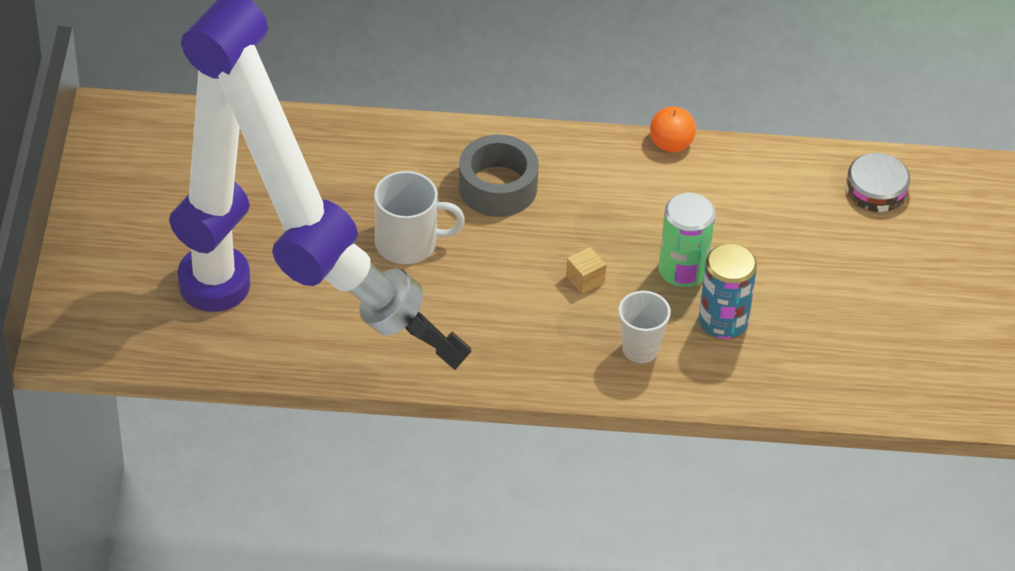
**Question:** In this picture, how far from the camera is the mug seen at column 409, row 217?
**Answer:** ~378 cm

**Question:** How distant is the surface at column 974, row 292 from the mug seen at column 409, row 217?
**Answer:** ~76 cm

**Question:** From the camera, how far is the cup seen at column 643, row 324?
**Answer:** ~376 cm

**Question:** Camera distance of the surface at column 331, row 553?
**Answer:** ~464 cm

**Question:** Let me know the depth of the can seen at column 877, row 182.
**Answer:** ~392 cm

